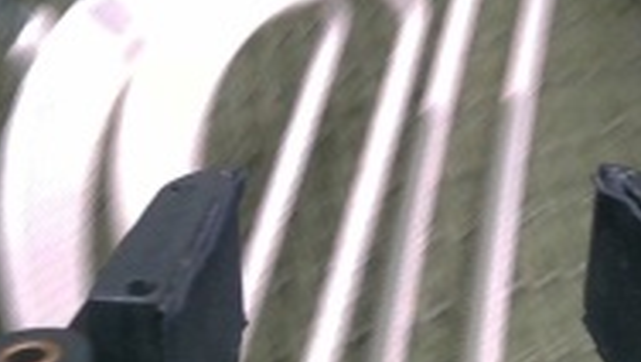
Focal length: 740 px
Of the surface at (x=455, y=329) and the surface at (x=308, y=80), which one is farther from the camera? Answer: the surface at (x=308, y=80)
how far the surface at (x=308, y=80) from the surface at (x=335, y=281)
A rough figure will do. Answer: 3 inches
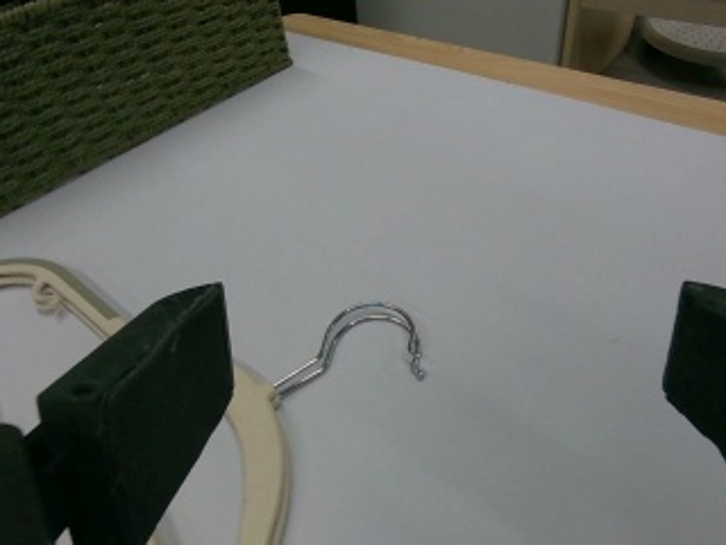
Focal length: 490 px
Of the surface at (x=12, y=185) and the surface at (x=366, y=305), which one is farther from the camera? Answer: the surface at (x=12, y=185)
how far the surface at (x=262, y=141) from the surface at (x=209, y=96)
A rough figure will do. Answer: 4 inches
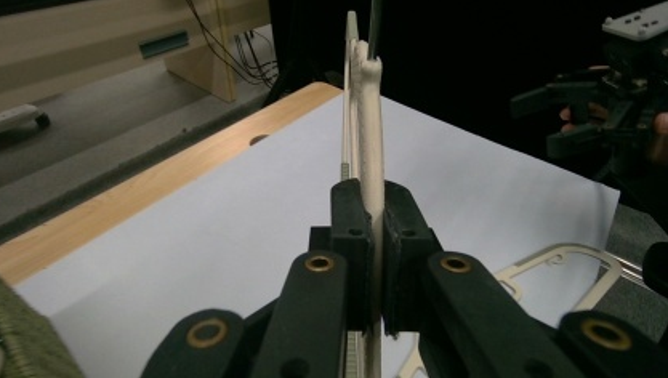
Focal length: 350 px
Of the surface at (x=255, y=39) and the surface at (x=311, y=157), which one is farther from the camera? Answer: the surface at (x=255, y=39)
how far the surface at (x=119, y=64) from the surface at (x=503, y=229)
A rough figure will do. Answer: 57 inches
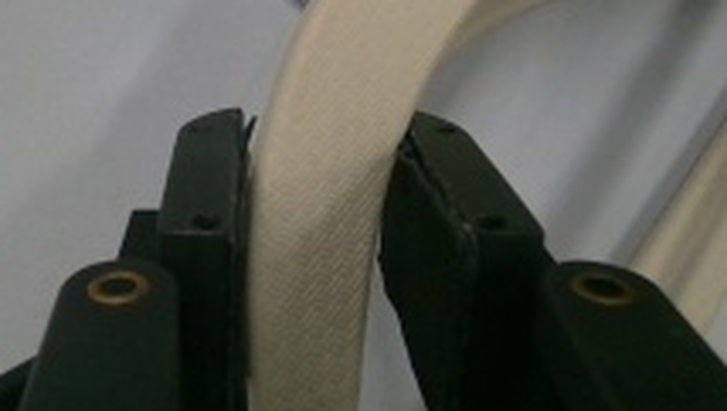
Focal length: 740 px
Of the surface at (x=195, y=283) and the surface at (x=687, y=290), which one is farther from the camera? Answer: the surface at (x=687, y=290)
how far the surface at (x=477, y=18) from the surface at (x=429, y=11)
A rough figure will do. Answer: 2 inches
